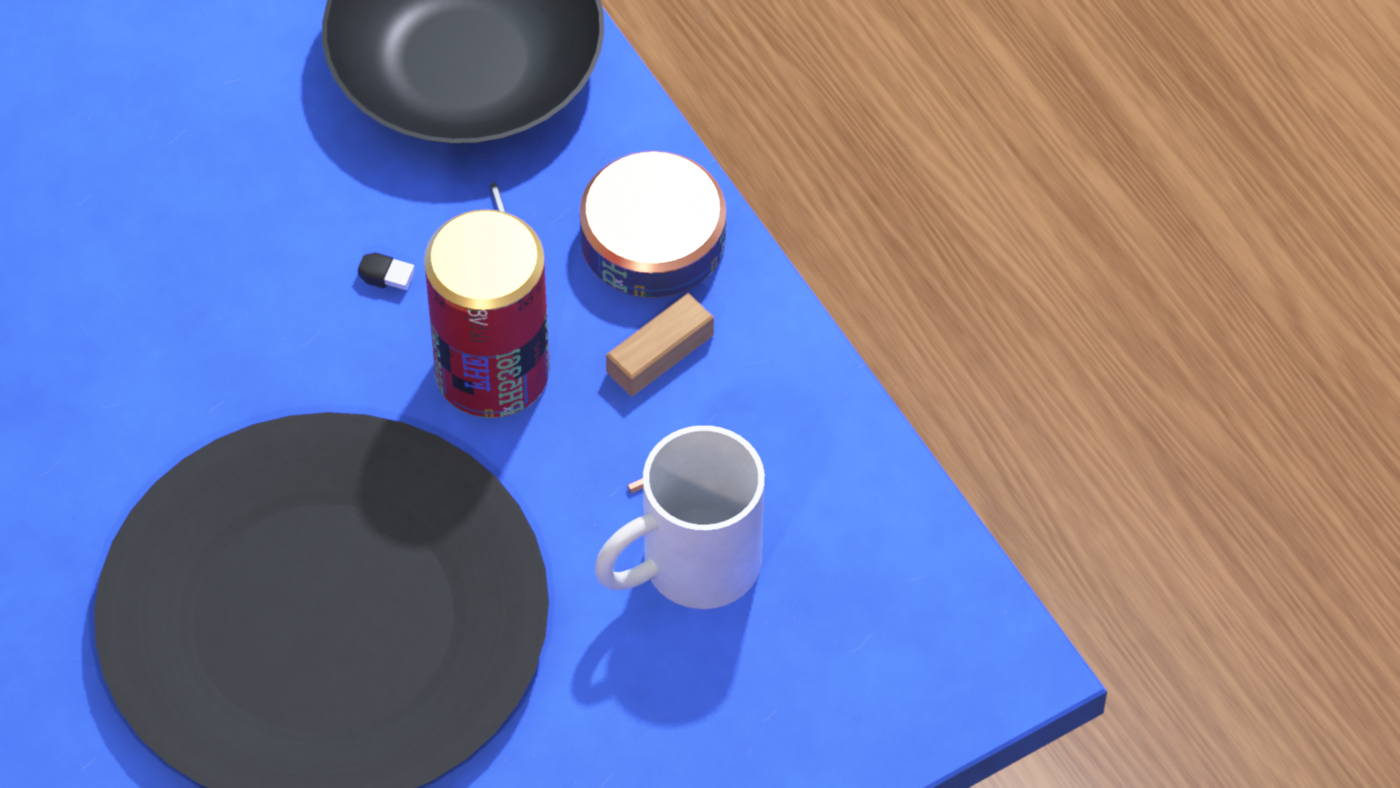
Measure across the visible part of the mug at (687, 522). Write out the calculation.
True size ≈ 10.2 cm
Endpoints: (670, 599), (709, 426)
Size in pixels = sqrt((709 - 670)^2 + (599 - 426)^2) = 177 px
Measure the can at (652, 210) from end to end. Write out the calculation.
True size ≈ 8.8 cm
Endpoints: (652, 151), (652, 297)
Size in pixels = 297 - 151 = 146 px
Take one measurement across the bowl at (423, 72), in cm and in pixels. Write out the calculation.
True size ≈ 15.4 cm
Endpoints: (331, 72), (592, 72)
Size in pixels = 592 - 331 = 261 px
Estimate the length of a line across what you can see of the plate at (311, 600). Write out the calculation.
True size ≈ 24.9 cm
Endpoints: (96, 600), (548, 600)
Size in pixels = 548 - 96 = 452 px
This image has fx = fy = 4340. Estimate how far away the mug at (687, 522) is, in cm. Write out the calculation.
Depth = focal length * true size / size in pixels = 4340 * 10.2 / 177 = 250.1 cm
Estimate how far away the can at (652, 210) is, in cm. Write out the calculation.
Depth = focal length * true size / size in pixels = 4340 * 8.8 / 146 = 261.6 cm
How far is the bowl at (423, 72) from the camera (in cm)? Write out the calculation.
Depth = focal length * true size / size in pixels = 4340 * 15.4 / 261 = 256.1 cm
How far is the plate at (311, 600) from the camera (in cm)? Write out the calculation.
Depth = focal length * true size / size in pixels = 4340 * 24.9 / 452 = 239.1 cm
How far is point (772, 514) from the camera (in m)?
2.44
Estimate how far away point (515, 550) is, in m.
2.41
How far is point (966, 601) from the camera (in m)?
2.41
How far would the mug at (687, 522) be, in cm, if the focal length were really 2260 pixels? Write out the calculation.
Depth = focal length * true size / size in pixels = 2260 * 10.2 / 177 = 130.2 cm
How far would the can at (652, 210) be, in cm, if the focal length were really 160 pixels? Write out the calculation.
Depth = focal length * true size / size in pixels = 160 * 8.8 / 146 = 9.6 cm
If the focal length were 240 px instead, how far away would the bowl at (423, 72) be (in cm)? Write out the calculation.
Depth = focal length * true size / size in pixels = 240 * 15.4 / 261 = 14.2 cm
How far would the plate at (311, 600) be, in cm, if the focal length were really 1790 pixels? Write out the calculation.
Depth = focal length * true size / size in pixels = 1790 * 24.9 / 452 = 98.6 cm
